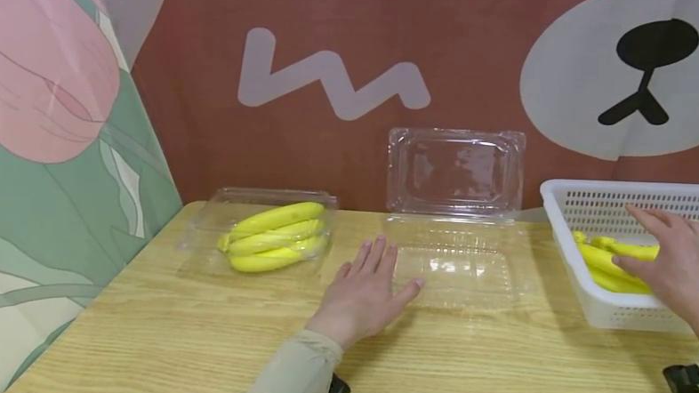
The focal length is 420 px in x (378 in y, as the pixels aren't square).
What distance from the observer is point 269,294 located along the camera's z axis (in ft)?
2.017

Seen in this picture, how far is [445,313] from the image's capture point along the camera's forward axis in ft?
1.836

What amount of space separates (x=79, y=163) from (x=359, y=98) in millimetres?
379

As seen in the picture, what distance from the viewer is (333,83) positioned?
1.995 feet

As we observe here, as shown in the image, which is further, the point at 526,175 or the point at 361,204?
the point at 361,204

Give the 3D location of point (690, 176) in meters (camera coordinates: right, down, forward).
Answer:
(0.521, -0.032, 0.590)

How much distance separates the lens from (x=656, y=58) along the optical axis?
50.3cm

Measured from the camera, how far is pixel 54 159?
0.546 m

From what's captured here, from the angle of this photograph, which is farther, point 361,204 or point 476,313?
point 361,204

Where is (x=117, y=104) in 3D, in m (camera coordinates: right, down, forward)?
(-0.326, -0.145, 0.625)

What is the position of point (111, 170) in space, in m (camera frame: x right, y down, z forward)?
(-0.334, -0.042, 0.632)

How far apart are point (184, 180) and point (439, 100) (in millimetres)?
490

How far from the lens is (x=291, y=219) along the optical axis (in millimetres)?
640

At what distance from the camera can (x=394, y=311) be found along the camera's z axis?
47.3 cm

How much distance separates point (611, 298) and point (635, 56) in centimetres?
34.6

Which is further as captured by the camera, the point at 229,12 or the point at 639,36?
the point at 229,12

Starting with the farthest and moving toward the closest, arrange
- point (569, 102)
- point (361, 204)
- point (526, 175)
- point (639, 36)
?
point (361, 204)
point (526, 175)
point (569, 102)
point (639, 36)

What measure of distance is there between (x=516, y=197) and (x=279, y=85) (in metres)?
0.408

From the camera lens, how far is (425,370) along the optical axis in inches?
19.43

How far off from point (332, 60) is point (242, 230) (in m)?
0.304

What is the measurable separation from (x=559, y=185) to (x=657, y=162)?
152 millimetres

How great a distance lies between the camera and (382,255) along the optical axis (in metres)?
0.571

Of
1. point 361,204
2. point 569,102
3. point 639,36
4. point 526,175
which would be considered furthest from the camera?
point 361,204
